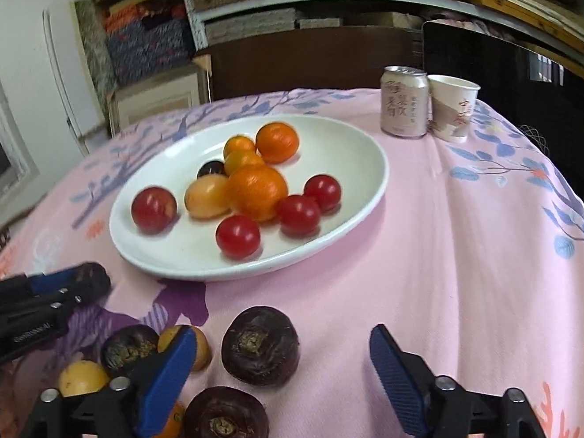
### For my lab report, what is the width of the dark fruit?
It's about 1.6 inches across.

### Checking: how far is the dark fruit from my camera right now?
Approximately 5.2 inches.

